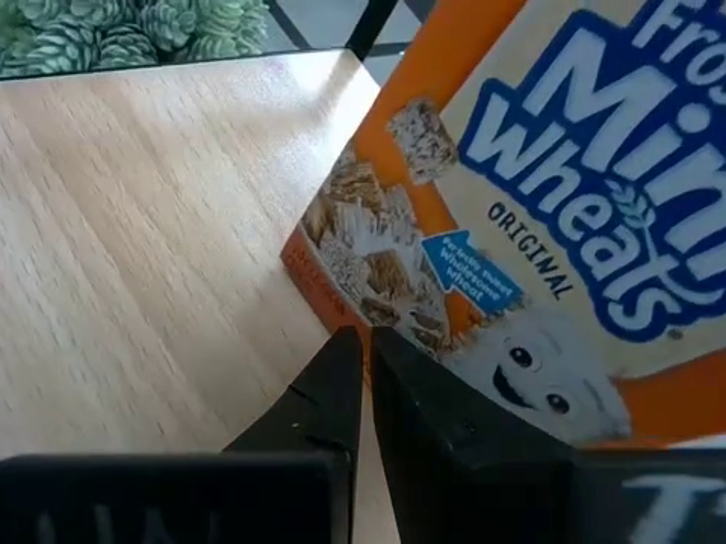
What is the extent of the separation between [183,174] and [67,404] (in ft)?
0.215

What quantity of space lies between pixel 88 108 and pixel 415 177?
95 millimetres

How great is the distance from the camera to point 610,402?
7.9cm

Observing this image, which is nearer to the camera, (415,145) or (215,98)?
(415,145)

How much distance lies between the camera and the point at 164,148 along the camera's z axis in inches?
5.18

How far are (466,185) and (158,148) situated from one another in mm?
89

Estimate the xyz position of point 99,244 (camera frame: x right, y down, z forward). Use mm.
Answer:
(-61, -7, 111)

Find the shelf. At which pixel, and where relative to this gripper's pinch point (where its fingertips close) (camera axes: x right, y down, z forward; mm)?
[74,259], offset (-68, -21, -3)

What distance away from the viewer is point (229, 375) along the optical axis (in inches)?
4.33

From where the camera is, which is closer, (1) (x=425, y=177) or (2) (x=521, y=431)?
(2) (x=521, y=431)

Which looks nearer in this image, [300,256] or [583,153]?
[583,153]

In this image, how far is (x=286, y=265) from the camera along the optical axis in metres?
0.131

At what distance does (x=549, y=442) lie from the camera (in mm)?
63

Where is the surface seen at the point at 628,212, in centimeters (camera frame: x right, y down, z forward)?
(3.5, -0.8, 6.8)

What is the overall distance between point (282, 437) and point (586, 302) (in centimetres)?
4.9

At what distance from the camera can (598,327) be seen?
3.01 inches

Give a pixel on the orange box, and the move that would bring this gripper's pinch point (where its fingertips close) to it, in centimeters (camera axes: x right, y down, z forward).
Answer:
(558, 227), offset (2.6, -2.5, -3.5)

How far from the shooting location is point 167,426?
9.9cm

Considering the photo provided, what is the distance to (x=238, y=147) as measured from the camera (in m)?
0.144
